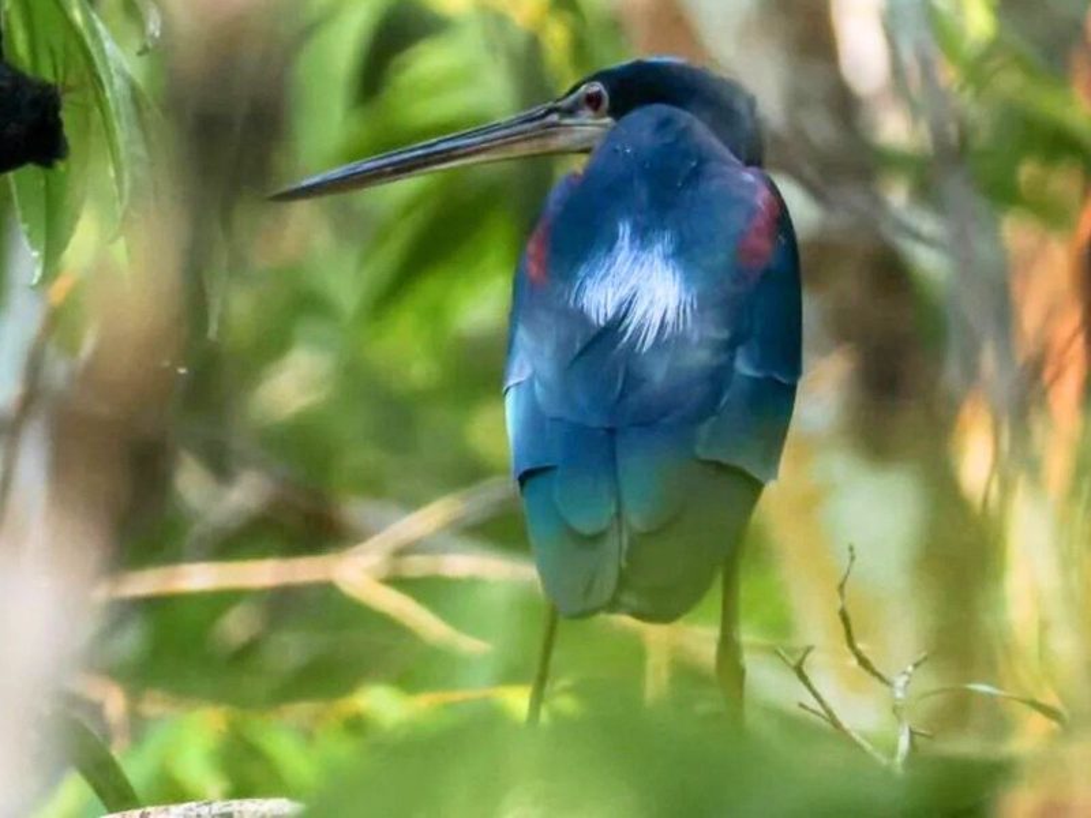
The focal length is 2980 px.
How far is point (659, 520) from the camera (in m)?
1.206
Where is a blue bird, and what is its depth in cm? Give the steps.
Pixel: (640, 337)
Edges: (623, 64), (727, 697)
Span in pixels = √((727 - 623)² + (697 - 64)²) = 641 px
Real span ≈ 27.0 cm
Distance = focal length · real span / span in pixels = 2980 · 27.0 / 641 = 125.5 cm
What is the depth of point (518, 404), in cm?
127.4
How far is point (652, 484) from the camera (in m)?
1.212
